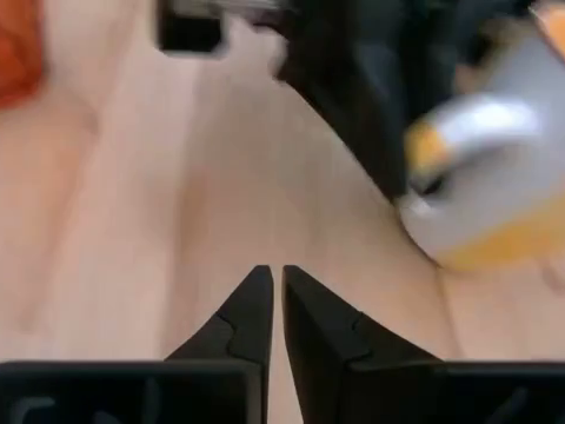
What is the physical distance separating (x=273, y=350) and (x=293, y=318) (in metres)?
0.07

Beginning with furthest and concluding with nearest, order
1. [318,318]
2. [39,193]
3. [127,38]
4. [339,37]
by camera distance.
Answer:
[127,38], [39,193], [339,37], [318,318]

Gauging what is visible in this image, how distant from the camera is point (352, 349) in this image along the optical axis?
0.207 feet

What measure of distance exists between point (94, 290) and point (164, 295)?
2.7 cm

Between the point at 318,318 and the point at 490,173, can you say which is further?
the point at 490,173

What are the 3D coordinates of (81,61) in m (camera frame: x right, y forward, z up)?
(-0.113, 0.204, 0.084)

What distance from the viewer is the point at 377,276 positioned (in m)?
0.19

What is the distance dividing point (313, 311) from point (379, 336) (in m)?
0.01

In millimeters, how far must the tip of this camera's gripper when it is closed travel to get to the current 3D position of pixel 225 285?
59

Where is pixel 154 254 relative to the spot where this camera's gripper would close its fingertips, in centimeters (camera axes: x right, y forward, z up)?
(-5.4, 4.9, 0.1)

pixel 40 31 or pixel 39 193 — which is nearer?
pixel 39 193

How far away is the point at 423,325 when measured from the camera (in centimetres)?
18.4

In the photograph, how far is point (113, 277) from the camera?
0.483 ft

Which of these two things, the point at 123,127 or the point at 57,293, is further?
the point at 123,127

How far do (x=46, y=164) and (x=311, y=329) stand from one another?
15.0 centimetres

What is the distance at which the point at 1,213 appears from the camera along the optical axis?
0.478 feet

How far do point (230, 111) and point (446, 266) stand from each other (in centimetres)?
14.4

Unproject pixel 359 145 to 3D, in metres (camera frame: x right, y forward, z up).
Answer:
(0.027, 0.138, 0.023)

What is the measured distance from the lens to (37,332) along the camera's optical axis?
0.419ft

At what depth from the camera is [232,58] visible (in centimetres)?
24.7

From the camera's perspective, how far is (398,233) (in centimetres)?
21.0

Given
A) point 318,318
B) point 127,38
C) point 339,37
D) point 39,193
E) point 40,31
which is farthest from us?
point 127,38

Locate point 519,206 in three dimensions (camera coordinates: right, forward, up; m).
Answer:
(0.094, 0.162, 0.002)

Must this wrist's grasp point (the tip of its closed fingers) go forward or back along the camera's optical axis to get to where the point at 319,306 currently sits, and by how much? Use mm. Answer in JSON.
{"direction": "back", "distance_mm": 30}

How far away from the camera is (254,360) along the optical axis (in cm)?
5.7

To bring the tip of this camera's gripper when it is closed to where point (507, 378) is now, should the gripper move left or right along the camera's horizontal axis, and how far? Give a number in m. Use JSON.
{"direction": "right", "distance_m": 0.021}
